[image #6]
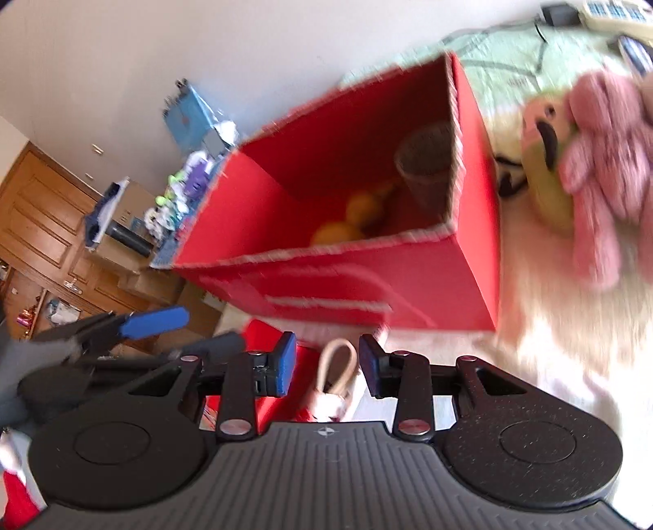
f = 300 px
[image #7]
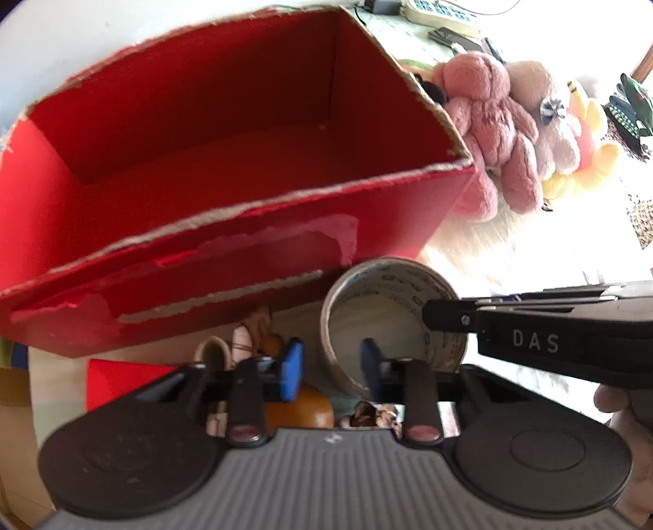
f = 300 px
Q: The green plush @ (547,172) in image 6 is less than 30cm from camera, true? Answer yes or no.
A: yes
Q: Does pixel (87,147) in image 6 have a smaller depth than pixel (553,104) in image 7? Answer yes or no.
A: no
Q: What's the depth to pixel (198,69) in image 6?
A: 70cm
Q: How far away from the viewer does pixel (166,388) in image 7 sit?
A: 8cm
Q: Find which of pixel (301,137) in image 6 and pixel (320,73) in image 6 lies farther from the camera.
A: pixel (320,73) in image 6
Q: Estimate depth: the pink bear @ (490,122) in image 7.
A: 20cm
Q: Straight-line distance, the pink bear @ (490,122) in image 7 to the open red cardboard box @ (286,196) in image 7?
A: 20cm
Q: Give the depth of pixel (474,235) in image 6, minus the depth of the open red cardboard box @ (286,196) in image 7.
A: 4cm
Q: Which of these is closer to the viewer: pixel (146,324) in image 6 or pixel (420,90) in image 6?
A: pixel (146,324) in image 6
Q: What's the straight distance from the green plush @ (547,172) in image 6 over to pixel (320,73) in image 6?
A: 65cm
